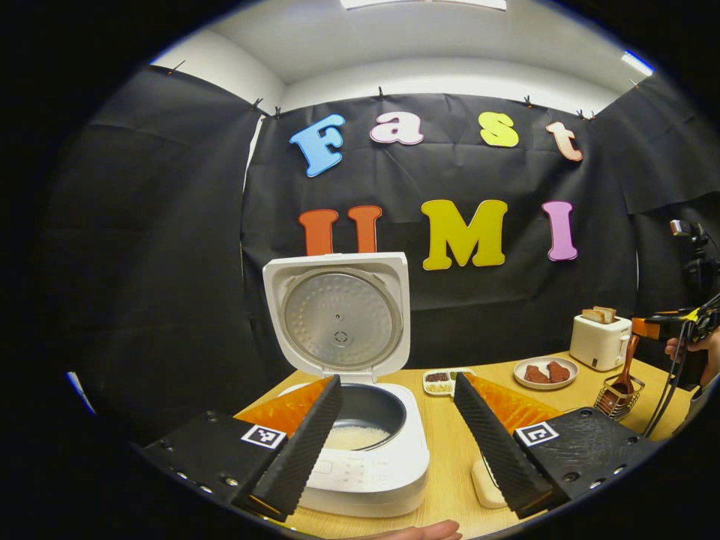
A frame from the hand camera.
[INFO] the surface at (475,216)-the open rice cooker closer to camera: open rice cooker
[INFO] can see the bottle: No
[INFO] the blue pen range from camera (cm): Not in this picture
